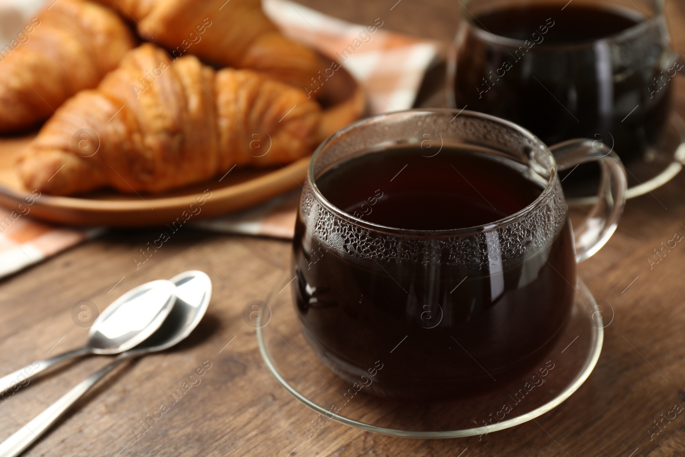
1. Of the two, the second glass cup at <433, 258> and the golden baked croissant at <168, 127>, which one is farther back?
The golden baked croissant is further.
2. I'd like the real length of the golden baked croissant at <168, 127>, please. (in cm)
Somewhere around 14.8cm.
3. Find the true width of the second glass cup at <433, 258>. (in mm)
roughly 101mm
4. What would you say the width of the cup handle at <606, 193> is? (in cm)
I'd say 2.8cm.
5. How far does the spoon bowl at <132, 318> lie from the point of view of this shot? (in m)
Roughly 0.405m.
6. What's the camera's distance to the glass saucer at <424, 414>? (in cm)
Somewhere near 36.0cm.
